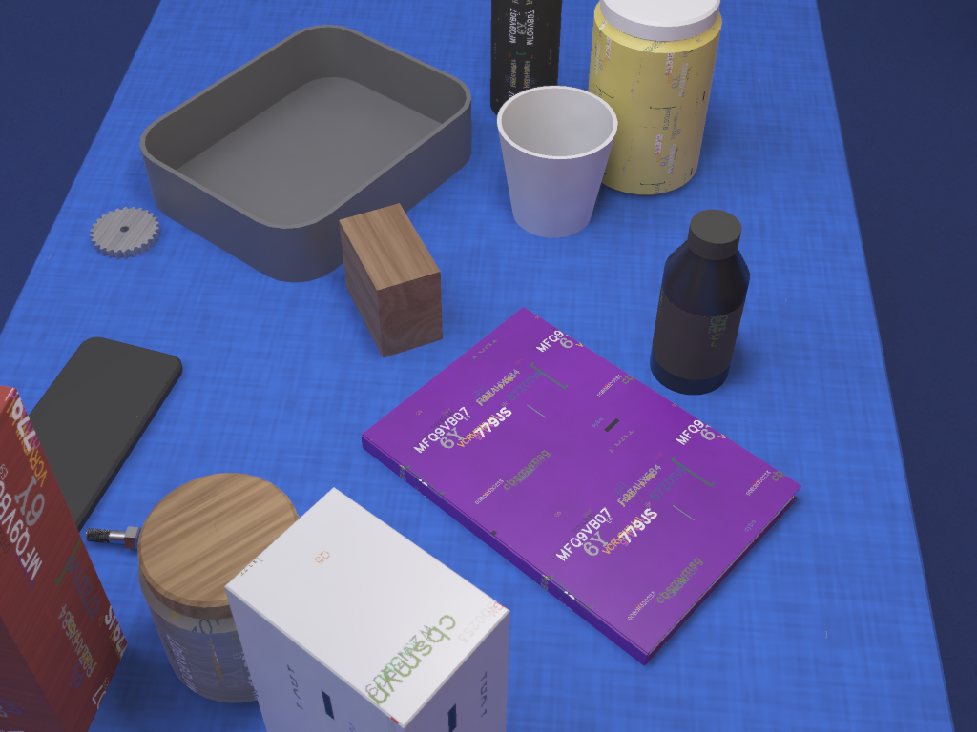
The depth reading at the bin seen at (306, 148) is 0.939m.
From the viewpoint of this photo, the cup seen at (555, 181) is 0.826m away.
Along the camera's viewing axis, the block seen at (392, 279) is 0.756m out.
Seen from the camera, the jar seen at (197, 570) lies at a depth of 0.573m.
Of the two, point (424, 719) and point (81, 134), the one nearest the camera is point (424, 719).
